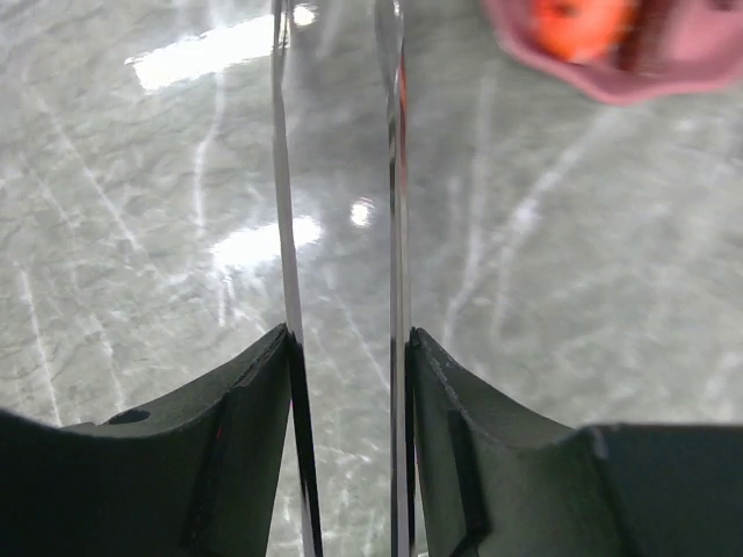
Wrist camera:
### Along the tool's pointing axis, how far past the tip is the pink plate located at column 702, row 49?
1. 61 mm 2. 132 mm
2

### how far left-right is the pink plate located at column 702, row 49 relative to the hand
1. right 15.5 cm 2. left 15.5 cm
1

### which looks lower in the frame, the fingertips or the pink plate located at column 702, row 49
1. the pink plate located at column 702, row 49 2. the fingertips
2

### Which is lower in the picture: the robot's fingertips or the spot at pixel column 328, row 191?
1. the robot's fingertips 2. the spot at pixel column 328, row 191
1

